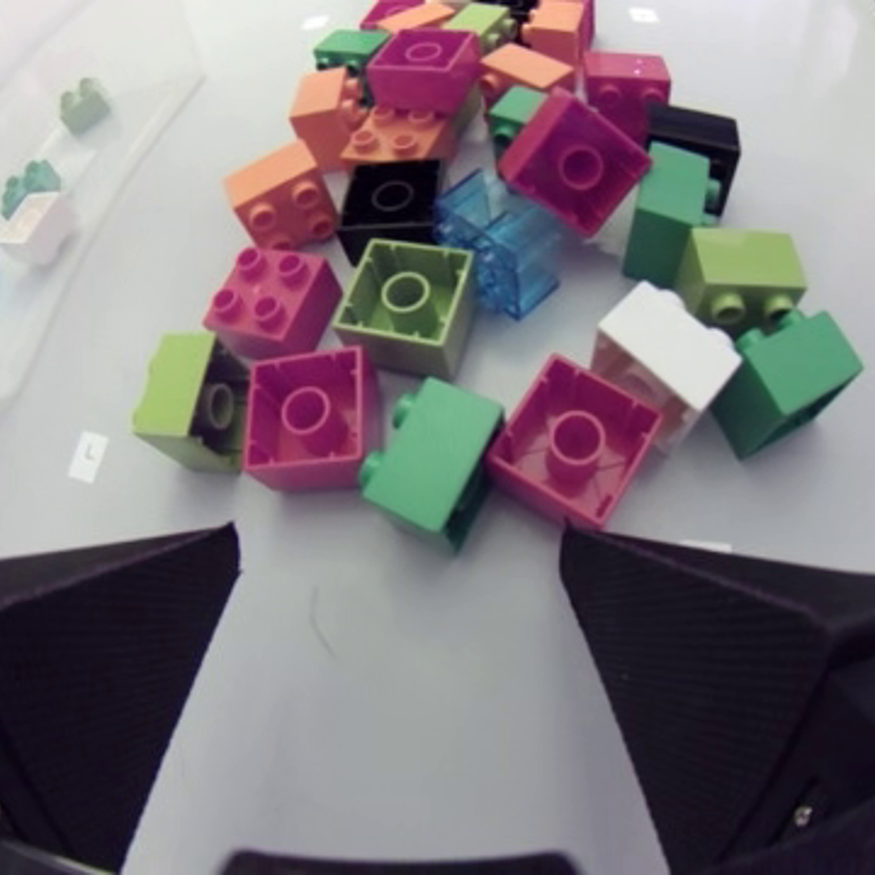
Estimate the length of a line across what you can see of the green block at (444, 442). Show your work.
Physical span ≈ 3.2 cm
Edge pixels: (403, 523), (470, 393)
Span in the image = √((470 − 403)² + (523 − 393)²) = 146 px
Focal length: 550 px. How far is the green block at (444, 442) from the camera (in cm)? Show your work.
Depth = focal length × physical span / span in the image = 550 × 3.2 / 146 = 12.1 cm
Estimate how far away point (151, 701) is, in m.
0.07
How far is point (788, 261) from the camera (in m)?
0.12
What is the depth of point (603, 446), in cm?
11.7
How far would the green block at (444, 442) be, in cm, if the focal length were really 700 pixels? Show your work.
Depth = focal length × physical span / span in the image = 700 × 3.2 / 146 = 15.3 cm
